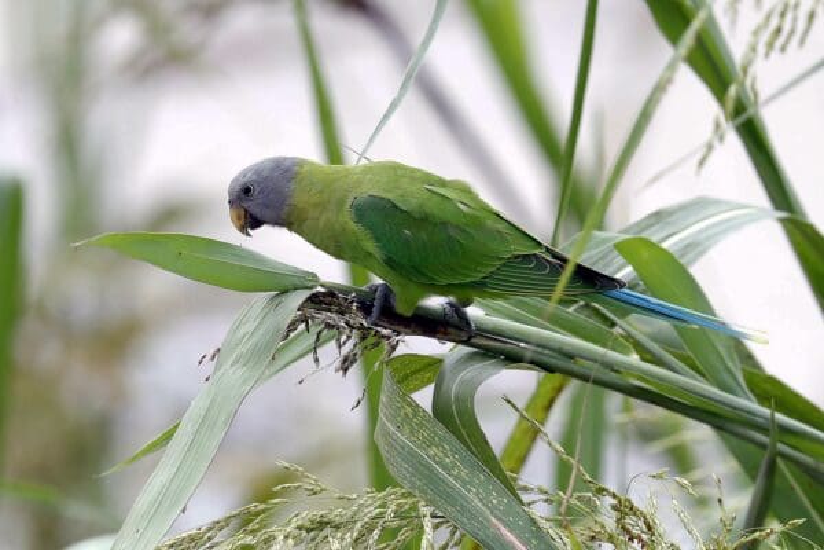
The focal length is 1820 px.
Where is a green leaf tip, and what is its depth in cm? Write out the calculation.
Position in the image: (206, 261)
Edges: (74, 245), (316, 283)
Apparent size = sqrt((316 - 74)^2 + (283 - 245)^2) = 245 px
Physical size ≈ 10.7 cm
Depth = focal length * physical size / apparent size = 1820 * 10.7 / 245 = 79.5 cm
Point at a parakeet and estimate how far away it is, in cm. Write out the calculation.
Position in the image: (422, 235)
Edges: (232, 182), (756, 334)
Apparent size = sqrt((756 - 232)^2 + (334 - 182)^2) = 546 px
Physical size ≈ 30.2 cm
Depth = focal length * physical size / apparent size = 1820 * 30.2 / 546 = 100.7 cm
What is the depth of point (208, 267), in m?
0.800
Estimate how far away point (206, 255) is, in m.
0.797
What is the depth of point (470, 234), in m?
1.000
